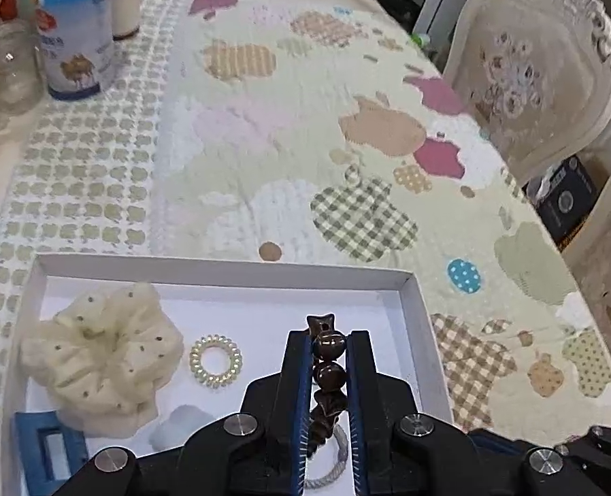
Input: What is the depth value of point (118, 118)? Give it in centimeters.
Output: I'd say 45.0 centimeters.
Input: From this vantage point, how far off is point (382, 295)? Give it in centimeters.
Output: Point (382, 295) sits about 38.6 centimeters away.
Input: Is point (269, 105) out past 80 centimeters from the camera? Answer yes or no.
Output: no
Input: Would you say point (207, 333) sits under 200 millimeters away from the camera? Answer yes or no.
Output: no
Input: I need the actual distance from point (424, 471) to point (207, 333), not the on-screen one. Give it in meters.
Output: My estimate is 0.280 meters.
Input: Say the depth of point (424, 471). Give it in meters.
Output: Roughly 0.071 meters.
